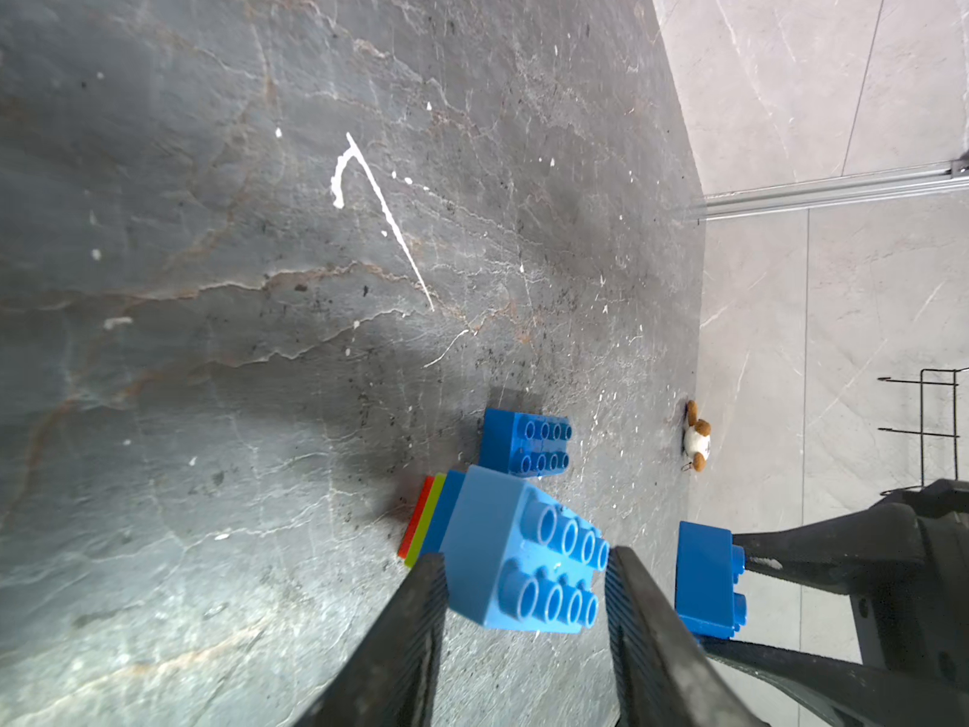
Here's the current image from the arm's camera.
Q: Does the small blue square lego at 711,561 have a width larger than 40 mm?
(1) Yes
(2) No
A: 2
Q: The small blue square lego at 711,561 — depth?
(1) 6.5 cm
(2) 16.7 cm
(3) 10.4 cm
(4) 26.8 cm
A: 2
